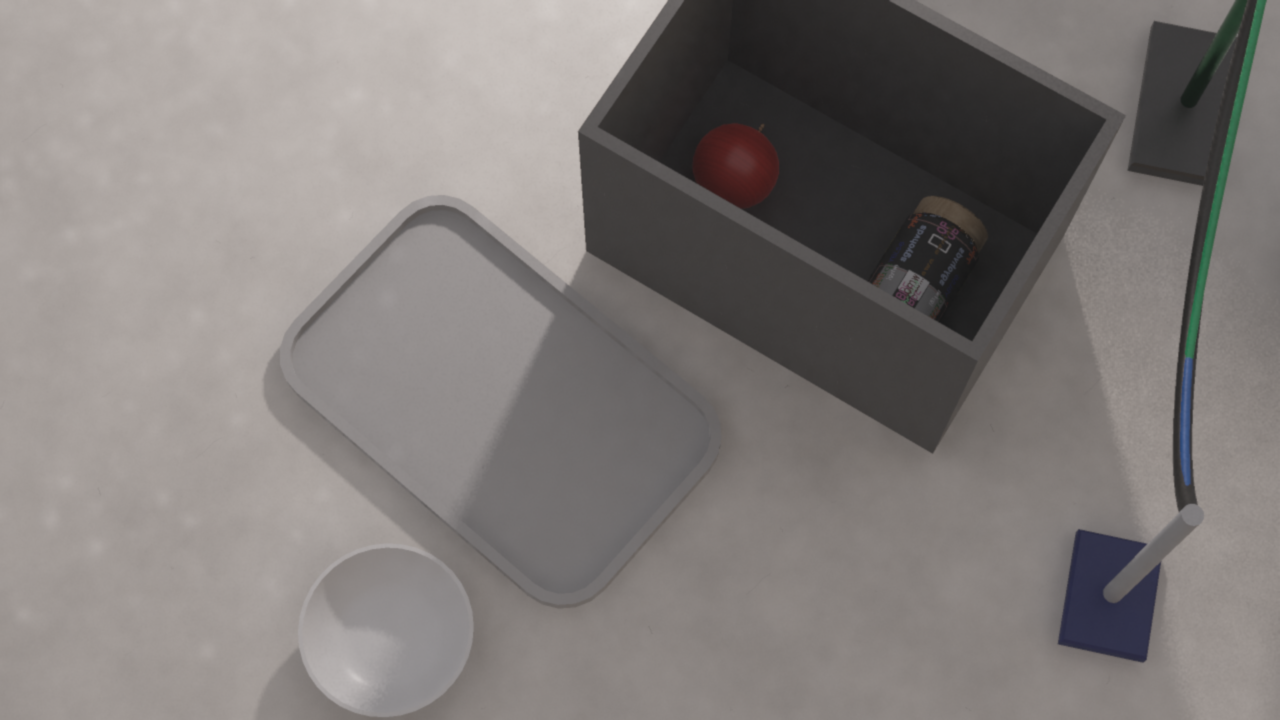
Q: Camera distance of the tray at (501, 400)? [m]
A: I'd estimate 1.57 m.
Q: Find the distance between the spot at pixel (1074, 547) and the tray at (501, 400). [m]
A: About 0.43 m.
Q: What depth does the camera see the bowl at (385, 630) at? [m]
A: 1.52 m, roughly.
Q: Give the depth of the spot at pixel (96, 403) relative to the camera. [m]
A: About 1.58 m from the camera.
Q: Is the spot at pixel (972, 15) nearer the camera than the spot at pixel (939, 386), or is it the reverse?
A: The spot at pixel (939, 386), I think.
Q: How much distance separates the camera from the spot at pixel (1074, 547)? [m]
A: Close to 1.54 m.
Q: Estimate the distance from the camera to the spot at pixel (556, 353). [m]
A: 1.59 m, roughly.
